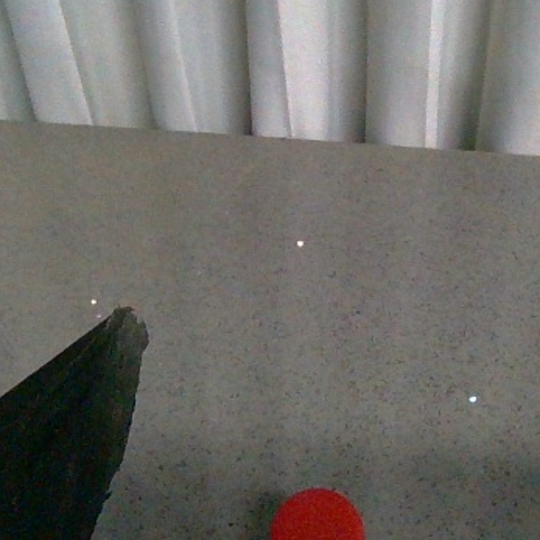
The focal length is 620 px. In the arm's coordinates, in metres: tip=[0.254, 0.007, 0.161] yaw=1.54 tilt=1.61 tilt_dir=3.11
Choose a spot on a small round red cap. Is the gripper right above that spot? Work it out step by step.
Small round red cap: pixel (318, 531)
Going straight down, the gripper lands: below the image
Offset right in the image ≈ -0.008 m
Offset up in the image ≈ 0.080 m
Image right, in the arm's axes = (cos(yaw), sin(yaw)) = (cos(1.54), sin(1.54)) = (0.031, 1.000)
Image up, in the arm's axes = (-sin(yaw), cos(yaw)) = (-1.000, 0.031)
Move = offset right × image right + offset up × image up = -0.008 × (0.031, 1.000) + 0.080 × (-1.000, 0.031) = (-0.080, -0.006) m
New position = tip + move = (0.254, 0.007) + (-0.080, -0.006) = (0.174, 0.001) m
Distance to move = √((-0.080)² + (-0.006)²) = 0.080 m
Lined up (within 0.02 m)? 0.080 ≥ 0.02, so no
